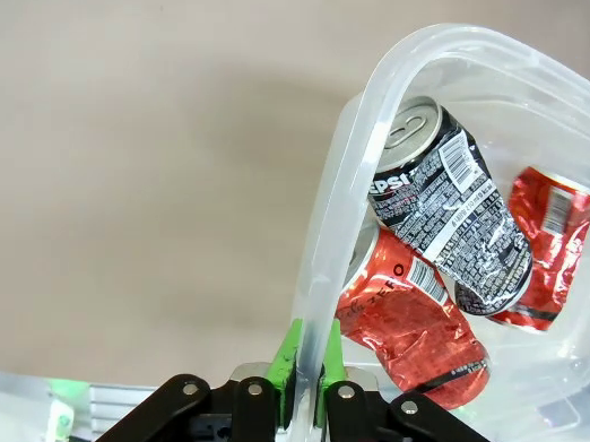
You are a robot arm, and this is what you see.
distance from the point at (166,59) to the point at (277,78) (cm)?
9.2
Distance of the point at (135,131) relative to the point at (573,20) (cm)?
56.3
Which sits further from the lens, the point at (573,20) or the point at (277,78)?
point at (573,20)
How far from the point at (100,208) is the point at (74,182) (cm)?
3.1
